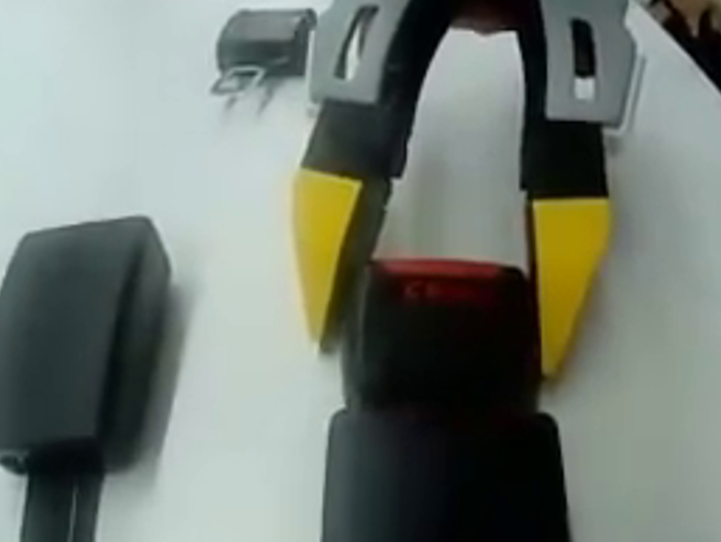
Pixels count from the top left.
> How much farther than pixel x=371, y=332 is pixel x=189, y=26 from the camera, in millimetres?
226 millimeters
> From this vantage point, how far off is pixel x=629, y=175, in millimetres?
246 millimeters
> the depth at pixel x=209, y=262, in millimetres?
204 millimeters
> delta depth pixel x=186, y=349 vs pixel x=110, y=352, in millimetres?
27 millimeters
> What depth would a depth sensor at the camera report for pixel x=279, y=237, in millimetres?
213 millimeters
